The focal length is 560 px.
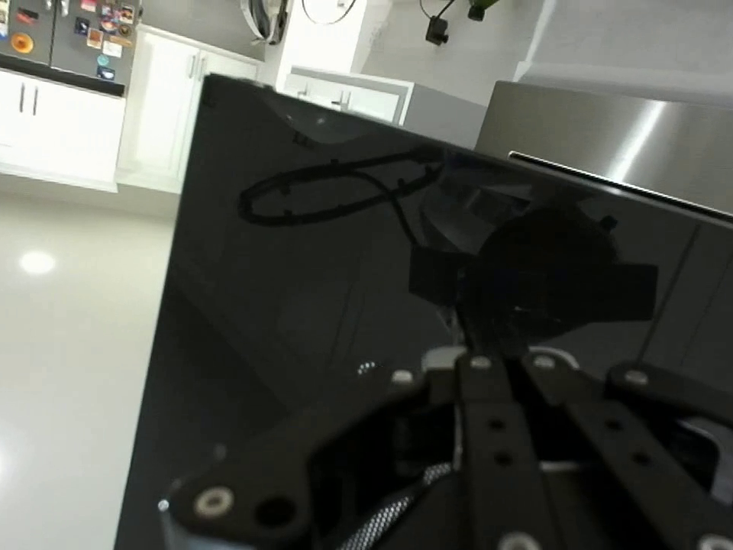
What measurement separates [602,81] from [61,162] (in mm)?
3334

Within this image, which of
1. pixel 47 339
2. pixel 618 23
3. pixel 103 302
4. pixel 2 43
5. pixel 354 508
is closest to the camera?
pixel 354 508

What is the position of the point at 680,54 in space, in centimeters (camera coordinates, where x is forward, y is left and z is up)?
(109.3, -61.8, 43.4)

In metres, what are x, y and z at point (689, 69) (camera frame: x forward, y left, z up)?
(1.073, -0.624, 0.398)

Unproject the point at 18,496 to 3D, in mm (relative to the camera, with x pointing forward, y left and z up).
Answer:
(1453, 891, -568)

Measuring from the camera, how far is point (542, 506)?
0.08m

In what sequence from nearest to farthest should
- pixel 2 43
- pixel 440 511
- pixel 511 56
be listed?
1. pixel 440 511
2. pixel 511 56
3. pixel 2 43

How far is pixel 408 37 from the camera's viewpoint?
6.895 ft

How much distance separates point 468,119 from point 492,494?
166.7cm

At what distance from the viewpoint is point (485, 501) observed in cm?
7.6

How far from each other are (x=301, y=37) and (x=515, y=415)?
132.24 inches

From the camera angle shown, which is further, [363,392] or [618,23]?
[618,23]

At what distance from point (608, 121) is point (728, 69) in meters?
0.70

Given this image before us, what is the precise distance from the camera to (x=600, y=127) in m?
0.52

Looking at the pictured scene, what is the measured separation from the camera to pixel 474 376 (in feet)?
0.39

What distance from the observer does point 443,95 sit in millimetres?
1563

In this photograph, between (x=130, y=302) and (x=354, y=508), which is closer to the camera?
(x=354, y=508)

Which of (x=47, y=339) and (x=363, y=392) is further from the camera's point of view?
(x=47, y=339)

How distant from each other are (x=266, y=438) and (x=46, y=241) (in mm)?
3200

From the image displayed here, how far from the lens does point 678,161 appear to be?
44.9cm

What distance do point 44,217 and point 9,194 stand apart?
0.34 m

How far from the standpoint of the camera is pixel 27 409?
174.5 cm

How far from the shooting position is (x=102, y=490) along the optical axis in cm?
153.2
